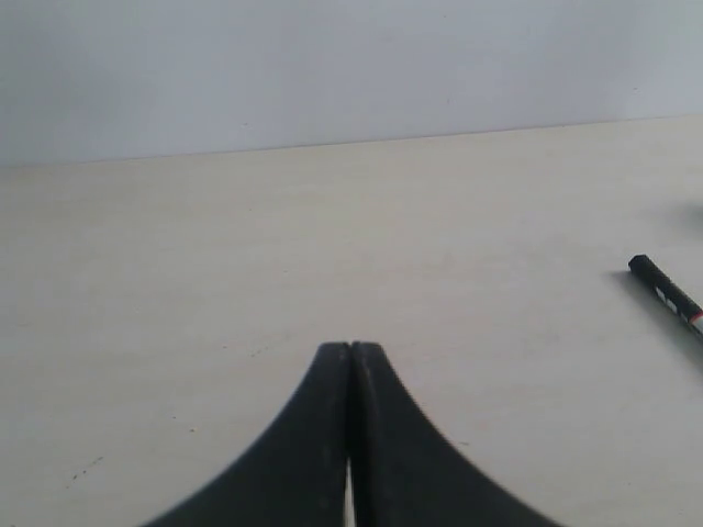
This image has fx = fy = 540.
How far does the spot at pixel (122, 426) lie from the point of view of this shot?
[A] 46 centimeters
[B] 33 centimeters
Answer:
[B] 33 centimeters
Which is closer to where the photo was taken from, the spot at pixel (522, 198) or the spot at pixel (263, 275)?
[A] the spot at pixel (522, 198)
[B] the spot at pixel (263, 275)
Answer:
[B] the spot at pixel (263, 275)
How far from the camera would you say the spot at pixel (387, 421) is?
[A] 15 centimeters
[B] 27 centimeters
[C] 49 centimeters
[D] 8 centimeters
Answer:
[D] 8 centimeters
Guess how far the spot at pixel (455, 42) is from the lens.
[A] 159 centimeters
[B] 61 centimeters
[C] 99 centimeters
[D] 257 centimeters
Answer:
[B] 61 centimeters
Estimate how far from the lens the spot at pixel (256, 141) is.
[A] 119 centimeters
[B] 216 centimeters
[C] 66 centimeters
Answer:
[C] 66 centimeters
